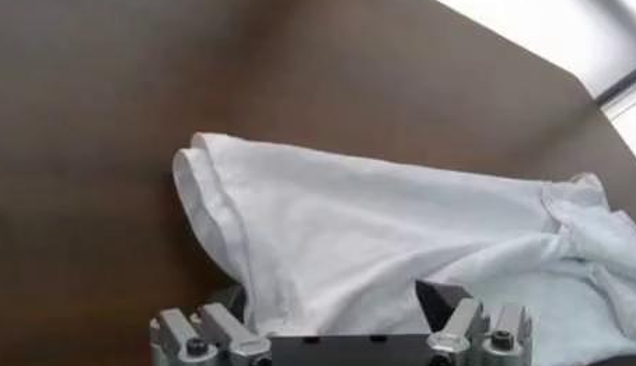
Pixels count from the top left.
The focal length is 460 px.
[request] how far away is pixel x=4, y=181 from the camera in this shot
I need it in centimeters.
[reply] Approximately 19.8 centimeters
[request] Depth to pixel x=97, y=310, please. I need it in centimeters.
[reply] Approximately 19.2 centimeters
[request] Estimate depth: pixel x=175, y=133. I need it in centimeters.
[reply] Approximately 27.0 centimeters
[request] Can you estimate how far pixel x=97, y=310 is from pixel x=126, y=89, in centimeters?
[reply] Approximately 13.3 centimeters
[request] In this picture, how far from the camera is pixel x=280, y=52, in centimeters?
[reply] Approximately 38.2 centimeters
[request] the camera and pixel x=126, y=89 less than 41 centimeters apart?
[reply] Yes
